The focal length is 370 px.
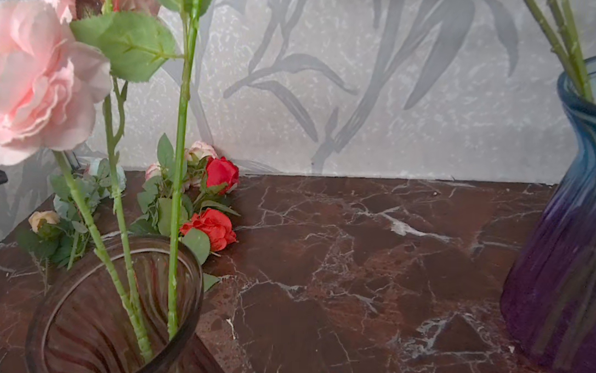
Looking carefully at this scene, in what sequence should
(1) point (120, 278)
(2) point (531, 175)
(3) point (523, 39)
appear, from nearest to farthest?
(1) point (120, 278) < (3) point (523, 39) < (2) point (531, 175)

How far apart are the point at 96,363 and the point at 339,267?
1.067 feet

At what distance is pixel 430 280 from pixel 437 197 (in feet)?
0.46

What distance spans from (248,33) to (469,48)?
0.29m

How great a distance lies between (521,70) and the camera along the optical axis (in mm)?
524

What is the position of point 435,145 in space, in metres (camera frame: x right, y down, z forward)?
(0.185, -0.054, 0.595)

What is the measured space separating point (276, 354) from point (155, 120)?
19.23 inches

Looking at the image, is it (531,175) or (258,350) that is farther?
(531,175)

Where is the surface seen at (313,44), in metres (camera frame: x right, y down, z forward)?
(0.016, -0.191, 0.553)

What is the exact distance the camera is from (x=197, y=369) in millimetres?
208

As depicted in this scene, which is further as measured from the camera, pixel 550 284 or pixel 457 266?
pixel 457 266

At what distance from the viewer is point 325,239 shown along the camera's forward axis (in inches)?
20.30

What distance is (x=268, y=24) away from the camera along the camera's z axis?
55.1 cm

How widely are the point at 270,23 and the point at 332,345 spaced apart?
0.41 meters

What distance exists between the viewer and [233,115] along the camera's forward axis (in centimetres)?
64.6

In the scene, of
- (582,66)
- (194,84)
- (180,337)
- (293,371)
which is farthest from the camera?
(194,84)

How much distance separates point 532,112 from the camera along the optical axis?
54.8 cm

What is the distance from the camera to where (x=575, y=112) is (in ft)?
0.89

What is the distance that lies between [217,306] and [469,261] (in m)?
0.29

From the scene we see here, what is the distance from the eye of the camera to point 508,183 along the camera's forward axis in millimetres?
564

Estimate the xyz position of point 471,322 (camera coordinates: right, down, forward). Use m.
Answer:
(0.158, 0.123, 0.412)

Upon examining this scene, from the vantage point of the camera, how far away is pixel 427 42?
1.725ft

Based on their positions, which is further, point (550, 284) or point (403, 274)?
point (403, 274)
